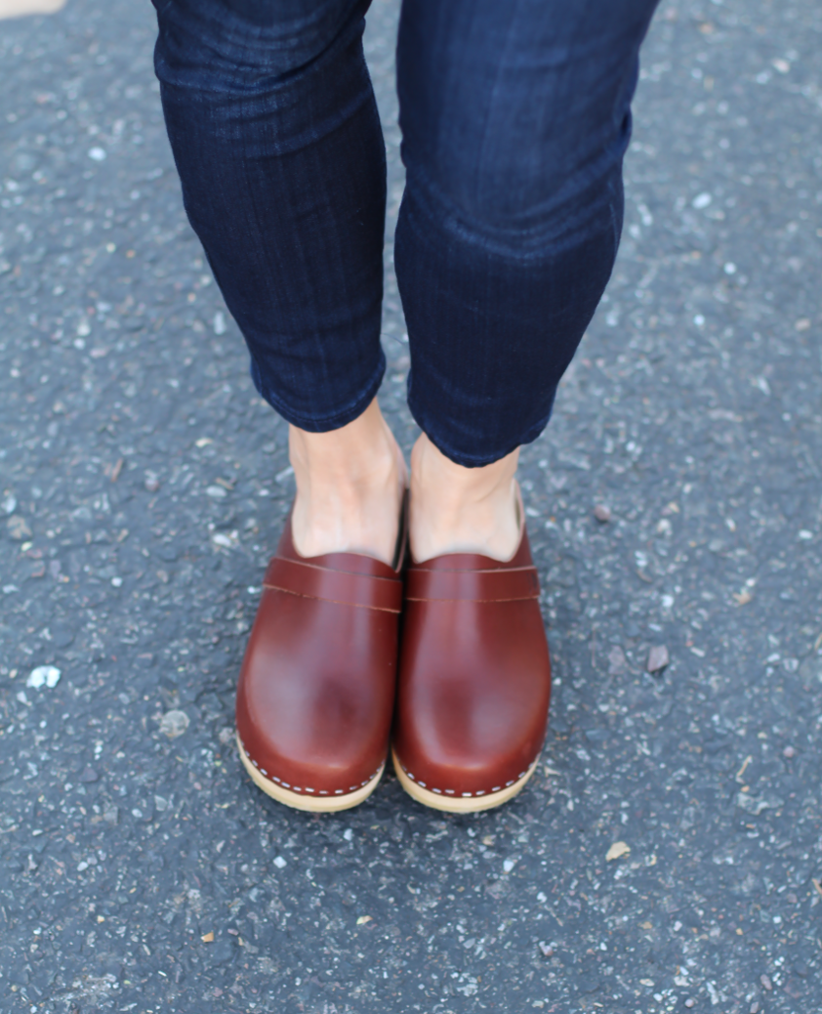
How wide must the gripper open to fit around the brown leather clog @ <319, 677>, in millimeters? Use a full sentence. The span of the brown leather clog @ <319, 677> from edge to edge is 99 millimeters.
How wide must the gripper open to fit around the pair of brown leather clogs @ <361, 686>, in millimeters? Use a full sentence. The span of the pair of brown leather clogs @ <361, 686> from edge to edge is 203 millimeters.
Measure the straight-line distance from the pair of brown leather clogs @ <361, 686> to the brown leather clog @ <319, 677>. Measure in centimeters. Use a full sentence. Measured point to point, the pair of brown leather clogs @ <361, 686> and the brown leather clog @ <319, 677> are 2.7 centimeters apart.
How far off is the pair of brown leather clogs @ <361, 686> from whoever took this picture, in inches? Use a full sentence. Along the camera's viewing axis, the pair of brown leather clogs @ <361, 686> is 32.7 inches out.
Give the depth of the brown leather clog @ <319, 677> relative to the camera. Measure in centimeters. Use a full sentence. The range from the camera to the brown leather clog @ <319, 677> is 82.8 centimeters.
